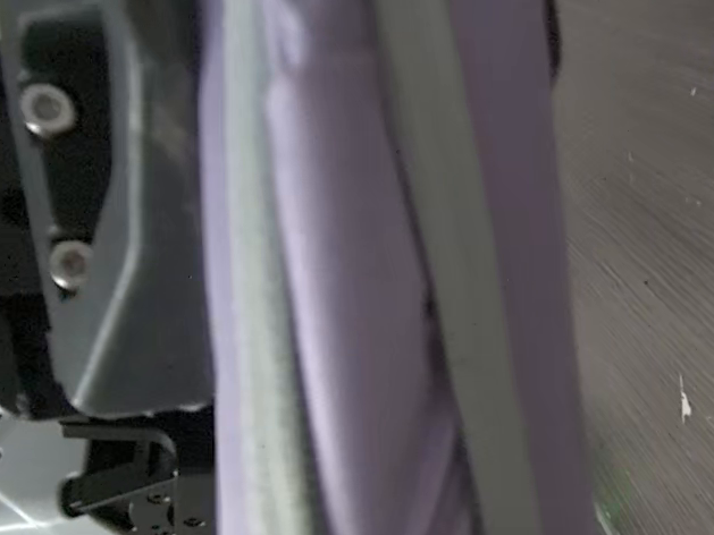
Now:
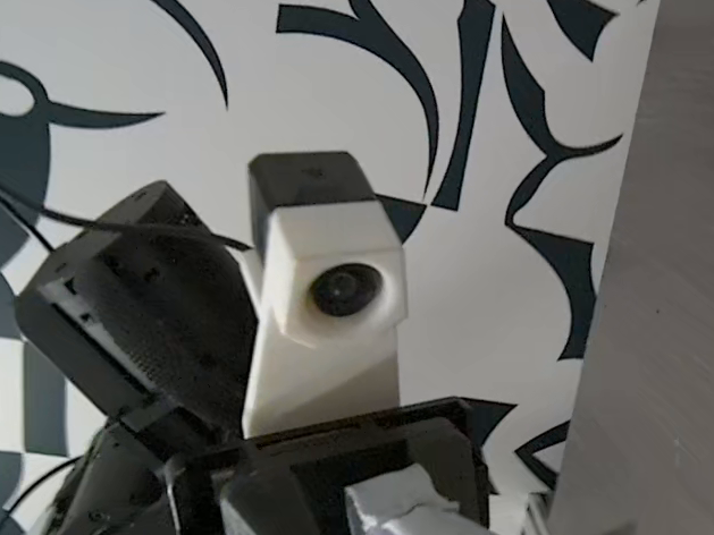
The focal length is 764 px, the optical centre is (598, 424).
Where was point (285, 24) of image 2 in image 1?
out of view
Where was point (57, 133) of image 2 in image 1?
out of view
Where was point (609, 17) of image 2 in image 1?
out of view
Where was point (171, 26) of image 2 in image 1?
out of view
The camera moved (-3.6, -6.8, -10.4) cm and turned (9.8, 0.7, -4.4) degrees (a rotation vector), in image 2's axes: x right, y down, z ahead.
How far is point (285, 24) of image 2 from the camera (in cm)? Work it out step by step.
Match in image 1: out of view, so can't triangulate
Depth by eye ≈ 59.3 cm
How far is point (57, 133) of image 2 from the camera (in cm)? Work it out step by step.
Match in image 1: out of view, so can't triangulate
Depth by eye ≈ 57.5 cm
